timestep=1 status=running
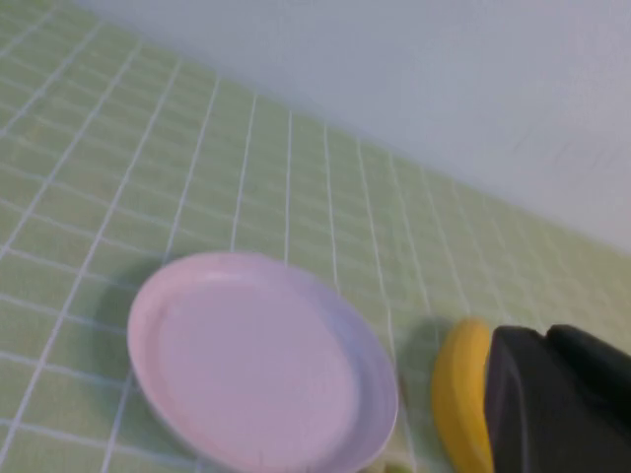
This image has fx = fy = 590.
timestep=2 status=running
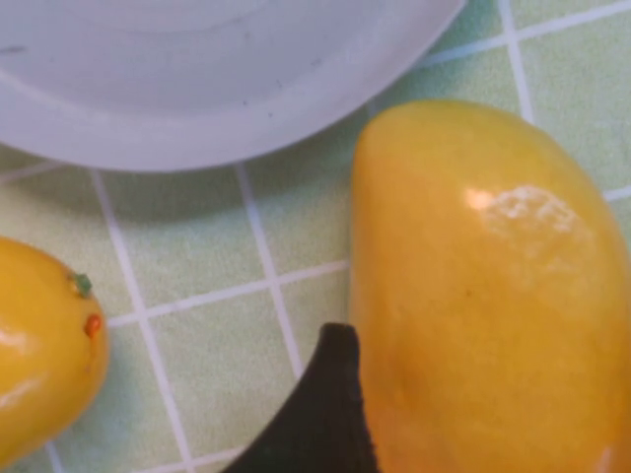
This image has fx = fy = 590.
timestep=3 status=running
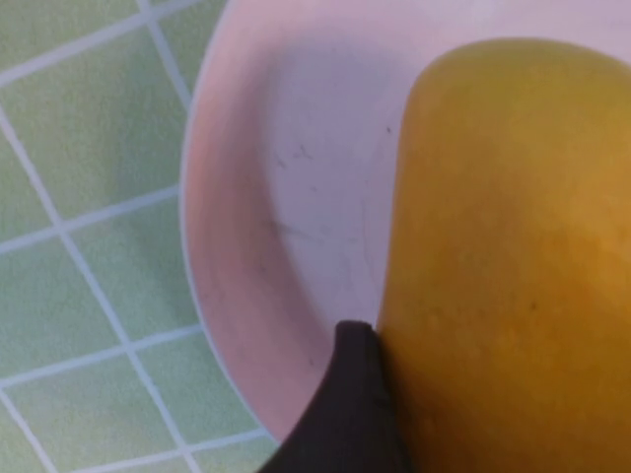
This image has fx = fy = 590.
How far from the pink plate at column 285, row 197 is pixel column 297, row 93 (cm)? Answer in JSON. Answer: {"value_cm": 2.6}
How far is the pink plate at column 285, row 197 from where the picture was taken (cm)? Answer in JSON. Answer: {"value_cm": 14.7}
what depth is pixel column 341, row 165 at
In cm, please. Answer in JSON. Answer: {"value_cm": 14.2}
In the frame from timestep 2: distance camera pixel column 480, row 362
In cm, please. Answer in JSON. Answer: {"value_cm": 11.7}
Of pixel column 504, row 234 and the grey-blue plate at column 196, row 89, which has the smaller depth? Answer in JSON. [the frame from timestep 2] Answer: {"value": "pixel column 504, row 234"}
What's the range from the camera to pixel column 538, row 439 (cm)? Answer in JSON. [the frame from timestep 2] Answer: {"value_cm": 11.6}
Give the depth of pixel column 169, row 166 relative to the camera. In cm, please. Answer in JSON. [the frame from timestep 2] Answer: {"value_cm": 13.9}
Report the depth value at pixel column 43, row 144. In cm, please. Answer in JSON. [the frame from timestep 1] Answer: {"value_cm": 46.7}
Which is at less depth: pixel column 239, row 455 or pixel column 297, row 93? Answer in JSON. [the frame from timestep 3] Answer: {"value": "pixel column 297, row 93"}
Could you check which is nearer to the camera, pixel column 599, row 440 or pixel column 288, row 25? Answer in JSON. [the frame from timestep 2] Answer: {"value": "pixel column 599, row 440"}
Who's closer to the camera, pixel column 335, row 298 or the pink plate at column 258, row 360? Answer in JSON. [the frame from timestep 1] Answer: {"value": "pink plate at column 258, row 360"}
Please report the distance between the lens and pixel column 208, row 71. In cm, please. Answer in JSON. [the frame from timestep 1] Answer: {"value_cm": 69.2}
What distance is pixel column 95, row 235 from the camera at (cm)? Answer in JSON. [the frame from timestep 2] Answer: {"value_cm": 16.1}
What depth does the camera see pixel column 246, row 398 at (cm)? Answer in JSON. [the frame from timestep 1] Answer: {"value_cm": 36.6}
